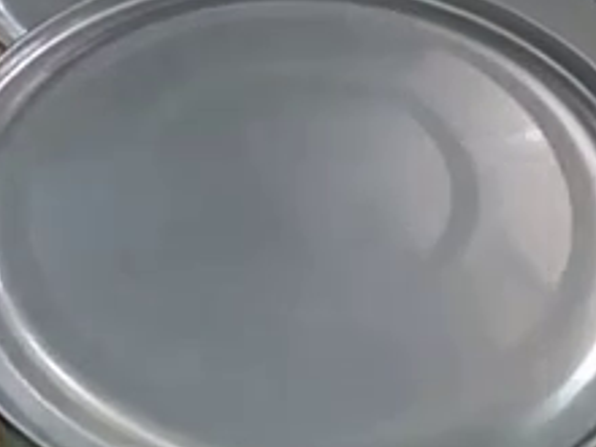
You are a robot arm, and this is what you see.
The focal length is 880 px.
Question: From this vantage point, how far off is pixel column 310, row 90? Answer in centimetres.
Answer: 10.4 cm

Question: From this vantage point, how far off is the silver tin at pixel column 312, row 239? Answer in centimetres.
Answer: 9.2 cm

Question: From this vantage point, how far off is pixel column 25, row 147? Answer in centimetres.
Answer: 9.7 cm

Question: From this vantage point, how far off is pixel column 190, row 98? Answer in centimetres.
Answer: 10.3 cm

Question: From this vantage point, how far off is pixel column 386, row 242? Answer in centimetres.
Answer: 9.2 cm

